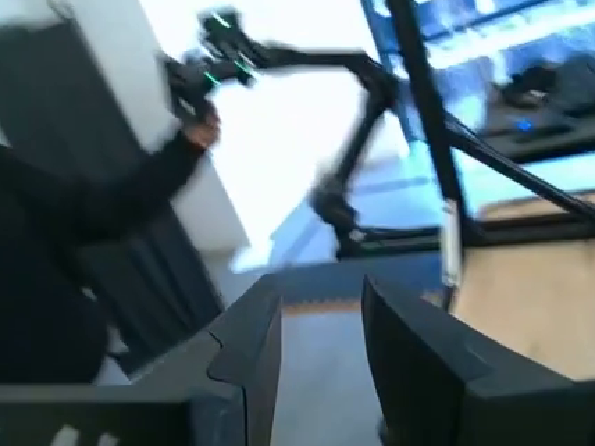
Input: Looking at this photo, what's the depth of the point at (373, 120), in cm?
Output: 96 cm
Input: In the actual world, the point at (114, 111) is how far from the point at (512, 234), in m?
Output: 1.85 m
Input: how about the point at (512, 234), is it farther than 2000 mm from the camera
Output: no
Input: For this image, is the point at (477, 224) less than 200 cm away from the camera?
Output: yes
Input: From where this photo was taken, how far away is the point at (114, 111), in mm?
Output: 2074 mm
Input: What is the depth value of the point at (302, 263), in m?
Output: 2.97 m
